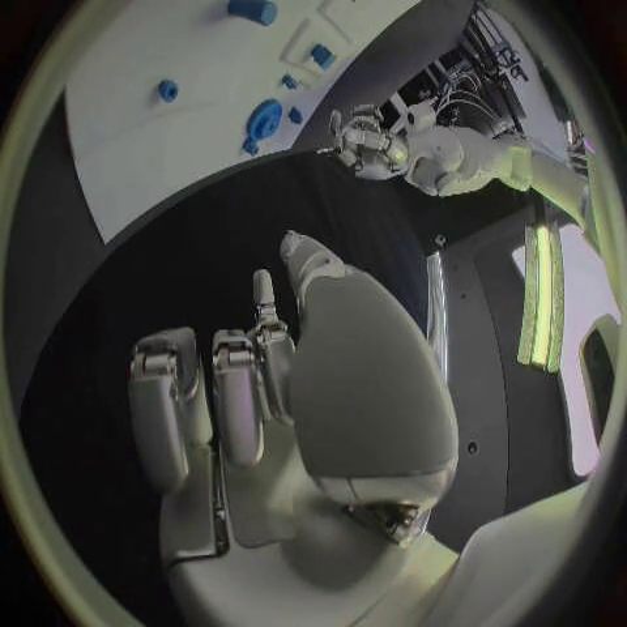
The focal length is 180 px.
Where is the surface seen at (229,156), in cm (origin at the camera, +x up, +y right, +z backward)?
(19.7, -12.4, -21.7)

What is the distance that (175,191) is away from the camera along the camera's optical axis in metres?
0.177

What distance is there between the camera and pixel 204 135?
14.6 cm

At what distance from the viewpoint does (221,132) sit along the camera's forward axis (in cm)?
16.4

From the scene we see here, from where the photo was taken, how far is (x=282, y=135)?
0.279 metres

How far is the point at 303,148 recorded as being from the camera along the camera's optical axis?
40.3 cm

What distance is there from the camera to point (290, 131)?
0.284 m

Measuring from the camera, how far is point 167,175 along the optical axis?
14.5cm

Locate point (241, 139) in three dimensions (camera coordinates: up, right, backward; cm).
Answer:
(21.0, -10.2, -20.4)

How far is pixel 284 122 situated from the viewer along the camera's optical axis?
24.2 centimetres

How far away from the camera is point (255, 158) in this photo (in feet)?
0.921
